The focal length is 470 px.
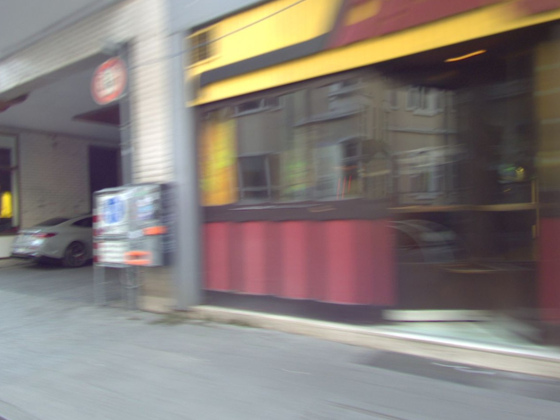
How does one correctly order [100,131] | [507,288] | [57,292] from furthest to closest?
[100,131] > [57,292] > [507,288]

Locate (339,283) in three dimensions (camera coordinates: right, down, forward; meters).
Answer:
(0.59, 0.72, 4.86)

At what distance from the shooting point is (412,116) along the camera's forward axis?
28.3 ft

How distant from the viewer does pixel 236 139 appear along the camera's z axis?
18.1 feet

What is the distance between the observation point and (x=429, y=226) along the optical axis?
5767mm

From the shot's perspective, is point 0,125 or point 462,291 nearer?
point 462,291

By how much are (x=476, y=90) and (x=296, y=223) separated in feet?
7.05

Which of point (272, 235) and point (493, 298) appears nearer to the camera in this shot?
point (493, 298)

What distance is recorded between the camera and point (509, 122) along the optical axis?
9.69 meters

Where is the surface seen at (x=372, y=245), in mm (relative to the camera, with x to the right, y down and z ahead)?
(872, 337, 4658)

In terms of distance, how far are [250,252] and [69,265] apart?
7788 mm

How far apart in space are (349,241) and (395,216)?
0.49 meters

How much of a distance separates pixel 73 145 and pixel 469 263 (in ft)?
42.2

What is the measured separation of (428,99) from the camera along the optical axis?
5833 mm

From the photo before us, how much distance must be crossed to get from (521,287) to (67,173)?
13172 mm

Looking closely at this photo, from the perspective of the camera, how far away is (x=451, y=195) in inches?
225

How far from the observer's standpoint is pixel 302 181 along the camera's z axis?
6144 mm

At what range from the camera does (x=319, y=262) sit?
498 centimetres

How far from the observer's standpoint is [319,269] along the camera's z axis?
16.3 feet

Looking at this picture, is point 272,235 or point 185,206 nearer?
point 272,235

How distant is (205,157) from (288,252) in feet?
5.39

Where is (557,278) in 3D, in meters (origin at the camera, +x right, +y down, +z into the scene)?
(2.19, 0.54, 4.08)

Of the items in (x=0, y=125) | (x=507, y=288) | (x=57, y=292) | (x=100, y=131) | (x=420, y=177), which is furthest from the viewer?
(x=100, y=131)
